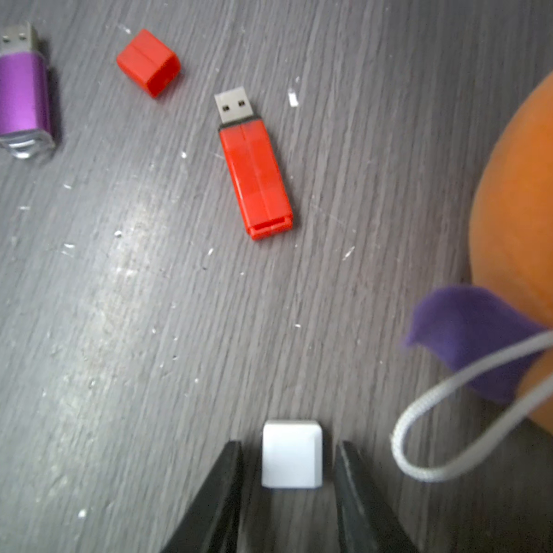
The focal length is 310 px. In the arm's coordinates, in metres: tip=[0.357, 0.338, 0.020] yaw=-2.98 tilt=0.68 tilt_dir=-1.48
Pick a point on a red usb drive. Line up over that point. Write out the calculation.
Red usb drive: at (260, 191)
Spot straight below the gripper: (297, 455)
Gap right in the image ≈ -0.013 m
Gap up in the image ≈ 0.079 m
Image right, in the arm's axes = (cos(yaw), sin(yaw)) = (cos(-2.98), sin(-2.98)) = (-0.987, -0.161)
Image up, in the arm's axes = (-sin(yaw), cos(yaw)) = (0.161, -0.987)
Move = gap right × image right + gap up × image up = -0.013 × (-0.987, -0.161) + 0.079 × (0.161, -0.987) = (0.026, -0.076) m
Goal = tip + move = (0.357, 0.338) + (0.026, -0.076) = (0.383, 0.262) m
Length of the move = √(0.026² + (-0.076)²) = 0.080 m
Lined up before moving (within 0.02 m)? 0.080 ≥ 0.02, so no
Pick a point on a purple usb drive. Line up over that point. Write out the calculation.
Purple usb drive: at (23, 129)
Spot straight below the gripper: (297, 455)
Gap right in the image ≈ -0.099 m
Gap up in the image ≈ 0.100 m
Image right, in the arm's axes = (cos(yaw), sin(yaw)) = (cos(-2.98), sin(-2.98)) = (-0.987, -0.161)
Image up, in the arm's axes = (-sin(yaw), cos(yaw)) = (0.161, -0.987)
Move = gap right × image right + gap up × image up = -0.099 × (-0.987, -0.161) + 0.100 × (0.161, -0.987) = (0.114, -0.083) m
Goal = tip + move = (0.357, 0.338) + (0.114, -0.083) = (0.471, 0.255) m
Length of the move = √(0.114² + (-0.083)²) = 0.141 m
Lined up before moving (within 0.02 m)? 0.141 ≥ 0.02, so no
